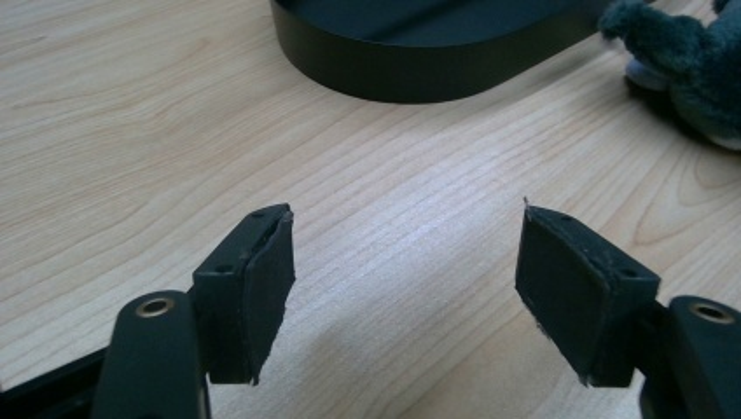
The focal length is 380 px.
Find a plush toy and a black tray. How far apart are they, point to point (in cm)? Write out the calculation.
Plush toy: at (685, 65), depth ≈ 15.2 cm
Black tray: at (402, 51), depth ≈ 16.2 cm
Gap across the image ≈ 11.4 cm
Depth gap = 16.2 - 15.2 = 1.0 cm
Distance = √(gap across the image² + depth gap²) = √(11.4² + 1.0²) = 11.4 cm
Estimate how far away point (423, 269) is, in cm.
13.5
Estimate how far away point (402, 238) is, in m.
0.142
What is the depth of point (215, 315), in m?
0.068
